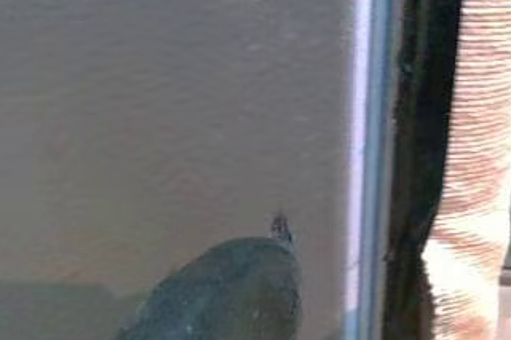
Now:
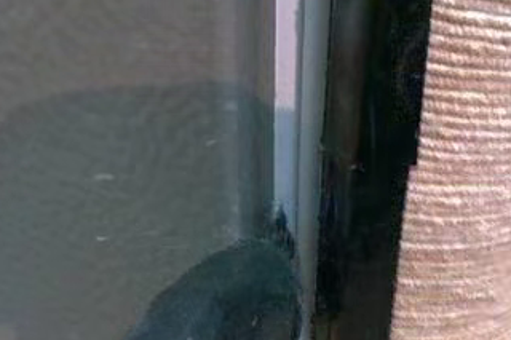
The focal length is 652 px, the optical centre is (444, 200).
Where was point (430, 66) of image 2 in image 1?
out of view
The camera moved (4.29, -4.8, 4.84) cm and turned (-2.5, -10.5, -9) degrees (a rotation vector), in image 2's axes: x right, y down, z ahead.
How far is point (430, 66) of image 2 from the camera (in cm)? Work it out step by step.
In image 1: out of view, so can't triangulate
Depth by eye ≈ 8.6 cm
